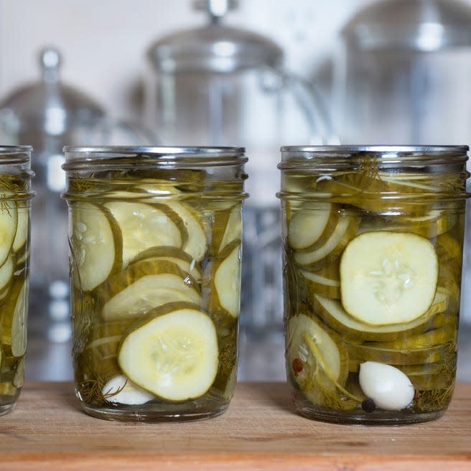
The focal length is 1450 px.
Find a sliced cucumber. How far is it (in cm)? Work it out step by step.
Location: (376, 332)
Opposite edges: (314, 310), (438, 320)
Apparent span = sqrt((438 - 314)^2 + (320 - 310)^2) = 124 px
Actual span ≈ 5.4 cm
Depth = focal length * actual span / apparent span = 1450 * 5.4 / 124 = 63.1 cm
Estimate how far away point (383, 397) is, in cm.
62.9
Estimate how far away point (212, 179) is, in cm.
63.1
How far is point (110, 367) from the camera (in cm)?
62.9
